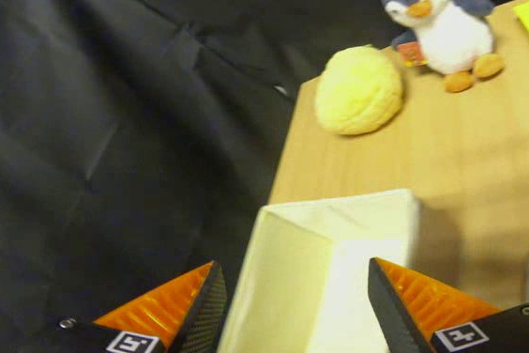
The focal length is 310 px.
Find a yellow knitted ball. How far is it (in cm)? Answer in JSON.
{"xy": [360, 88], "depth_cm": 47.5}
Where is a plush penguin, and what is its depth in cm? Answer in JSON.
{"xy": [444, 18], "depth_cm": 38.6}
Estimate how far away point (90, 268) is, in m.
0.61
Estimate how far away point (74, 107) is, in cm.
68.5
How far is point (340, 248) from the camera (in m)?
0.42
